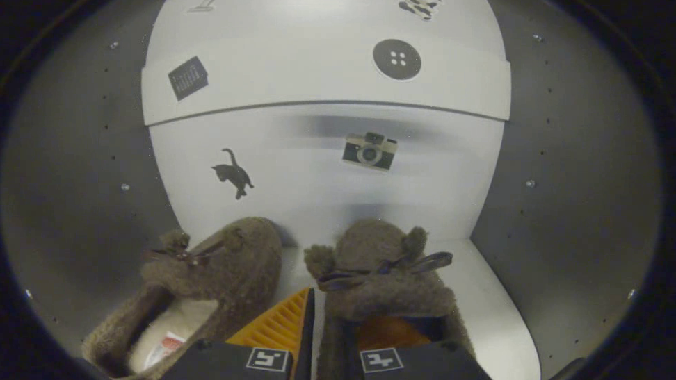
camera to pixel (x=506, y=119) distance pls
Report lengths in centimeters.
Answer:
16.6
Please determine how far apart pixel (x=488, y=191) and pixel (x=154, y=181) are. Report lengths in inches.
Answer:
14.4
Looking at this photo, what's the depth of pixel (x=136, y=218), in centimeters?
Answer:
15.0
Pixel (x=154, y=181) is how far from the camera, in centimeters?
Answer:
17.7
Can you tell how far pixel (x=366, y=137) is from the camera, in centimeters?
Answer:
17.9
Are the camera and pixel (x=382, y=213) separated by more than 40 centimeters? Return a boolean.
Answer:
False
